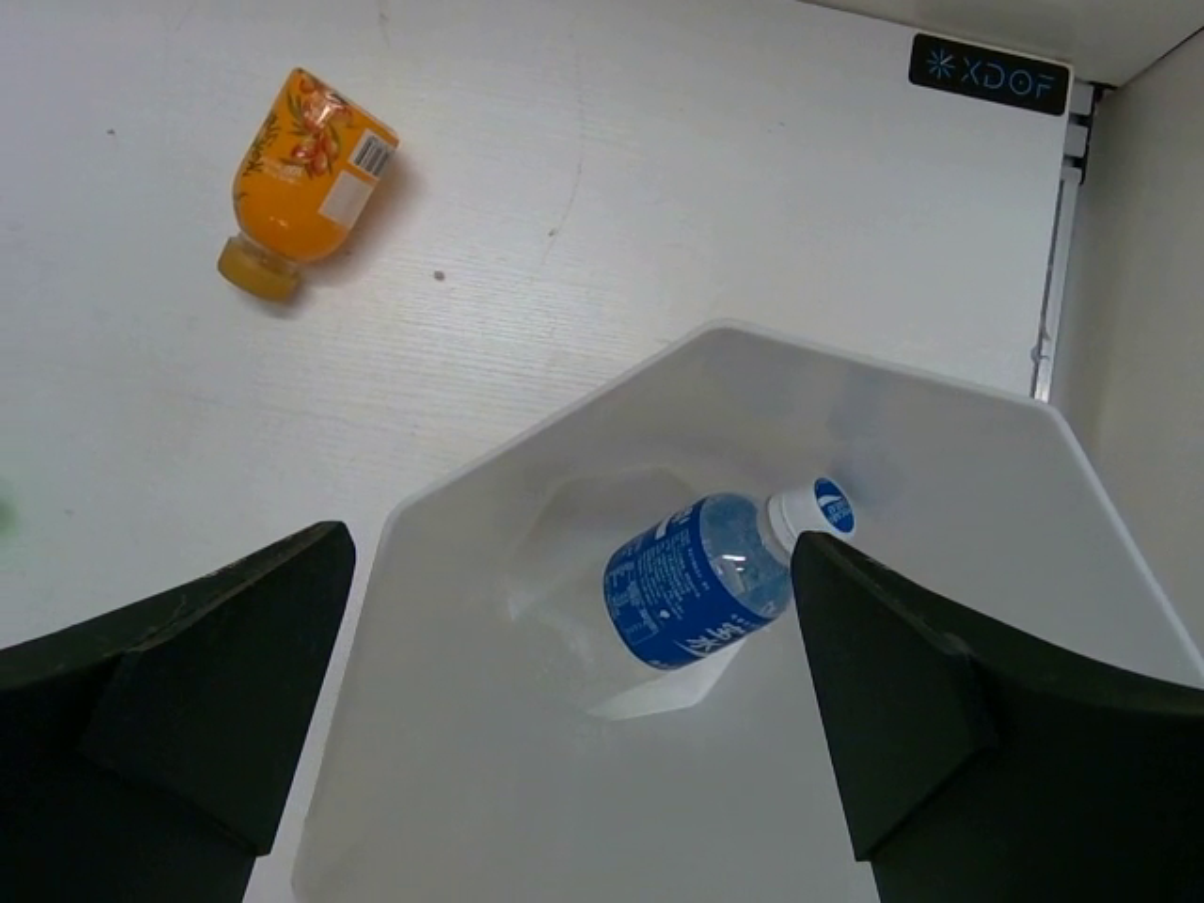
The segment joining the blue bottle at 700,582 and the yellow cap at 256,271 has a length of 30.0 cm.
Lengthwise, the orange bottle at 315,158 comes in at around 11.8 cm.
Between the yellow cap and the blue bottle at 700,582, the one more in the foreground is the blue bottle.
The range from the camera to the orange bottle at 315,158 is 38.2 cm.
